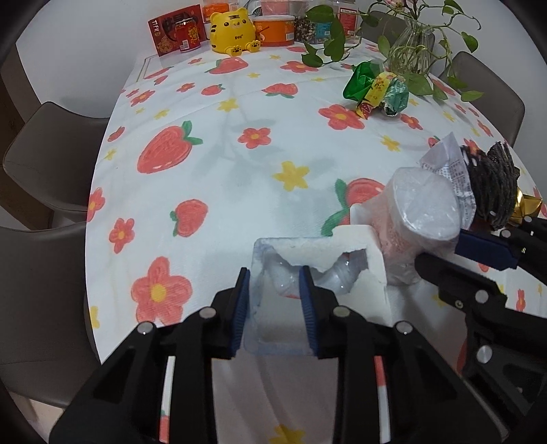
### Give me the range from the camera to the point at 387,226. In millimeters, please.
106 millimeters.

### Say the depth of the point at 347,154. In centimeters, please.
18.7 centimeters.

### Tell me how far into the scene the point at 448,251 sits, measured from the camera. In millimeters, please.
81 millimeters.

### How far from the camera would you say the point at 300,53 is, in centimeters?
33.9 centimeters.

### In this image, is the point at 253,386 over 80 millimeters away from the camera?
Yes.

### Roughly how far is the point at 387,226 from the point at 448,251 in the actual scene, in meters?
0.039 meters.

